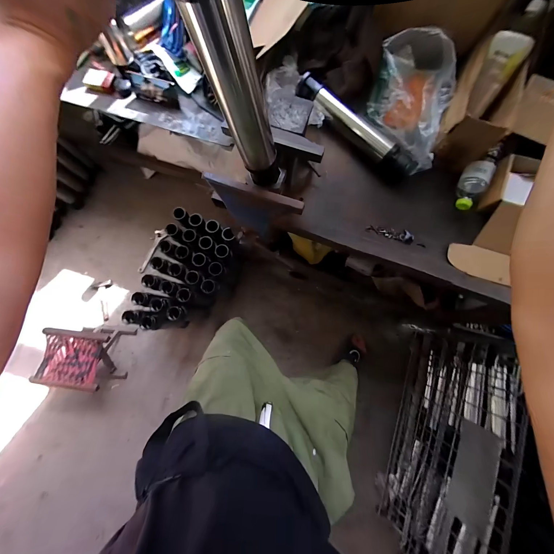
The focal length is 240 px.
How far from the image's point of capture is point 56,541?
3.962 feet

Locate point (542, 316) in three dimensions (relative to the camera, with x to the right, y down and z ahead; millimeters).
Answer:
(164, 24, 150)

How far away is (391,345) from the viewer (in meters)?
1.179

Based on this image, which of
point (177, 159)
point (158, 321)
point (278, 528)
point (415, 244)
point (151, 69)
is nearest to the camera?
point (278, 528)

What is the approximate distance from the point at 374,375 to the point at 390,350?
5.74 inches

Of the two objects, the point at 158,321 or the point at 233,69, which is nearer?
the point at 233,69

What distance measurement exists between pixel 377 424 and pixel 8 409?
1850 millimetres

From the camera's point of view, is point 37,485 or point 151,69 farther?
point 37,485

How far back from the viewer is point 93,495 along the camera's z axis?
1.289 meters

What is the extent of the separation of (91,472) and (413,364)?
175.8 cm

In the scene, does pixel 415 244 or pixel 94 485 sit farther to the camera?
pixel 94 485

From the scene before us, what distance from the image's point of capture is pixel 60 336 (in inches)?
41.52

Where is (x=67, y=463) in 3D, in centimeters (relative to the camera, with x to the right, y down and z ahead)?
(-110.9, 99.0, 128.3)

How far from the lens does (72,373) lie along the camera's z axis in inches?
40.72

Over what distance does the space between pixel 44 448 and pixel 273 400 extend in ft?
4.866

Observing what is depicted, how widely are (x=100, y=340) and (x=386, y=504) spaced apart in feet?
4.661

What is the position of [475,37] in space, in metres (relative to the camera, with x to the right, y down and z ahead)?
(0.473, -0.570, 0.577)

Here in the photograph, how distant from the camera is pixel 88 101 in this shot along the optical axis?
2.732ft

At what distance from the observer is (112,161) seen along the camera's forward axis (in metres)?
1.437

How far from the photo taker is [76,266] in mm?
1343

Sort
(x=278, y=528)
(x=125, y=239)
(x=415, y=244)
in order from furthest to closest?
1. (x=125, y=239)
2. (x=415, y=244)
3. (x=278, y=528)

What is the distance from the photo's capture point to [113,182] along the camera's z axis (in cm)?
143.5

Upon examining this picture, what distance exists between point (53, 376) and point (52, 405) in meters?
0.353
